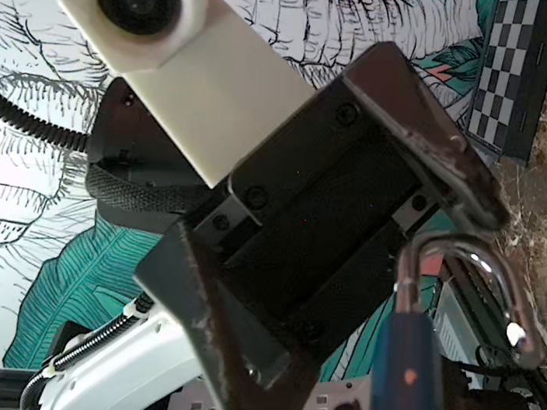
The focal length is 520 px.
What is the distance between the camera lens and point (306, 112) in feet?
0.573

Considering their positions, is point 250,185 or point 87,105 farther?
point 87,105

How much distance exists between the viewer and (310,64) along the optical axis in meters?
0.680

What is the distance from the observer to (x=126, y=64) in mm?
164

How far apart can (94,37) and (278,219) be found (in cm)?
7.8

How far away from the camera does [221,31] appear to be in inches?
6.78

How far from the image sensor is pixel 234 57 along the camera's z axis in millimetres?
178

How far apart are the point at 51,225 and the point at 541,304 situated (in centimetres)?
61.0

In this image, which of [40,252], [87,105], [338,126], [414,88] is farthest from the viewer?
[40,252]

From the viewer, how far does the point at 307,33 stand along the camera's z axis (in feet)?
2.182

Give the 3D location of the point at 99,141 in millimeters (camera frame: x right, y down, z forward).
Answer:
(-73, -28, 255)

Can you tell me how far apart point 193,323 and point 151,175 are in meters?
0.132

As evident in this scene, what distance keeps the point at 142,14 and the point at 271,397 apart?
0.106 meters

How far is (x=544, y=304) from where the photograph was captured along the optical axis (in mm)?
500

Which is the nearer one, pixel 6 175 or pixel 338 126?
pixel 338 126

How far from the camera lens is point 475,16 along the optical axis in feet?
2.124

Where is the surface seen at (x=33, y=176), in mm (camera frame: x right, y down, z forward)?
(-284, -40, 740)
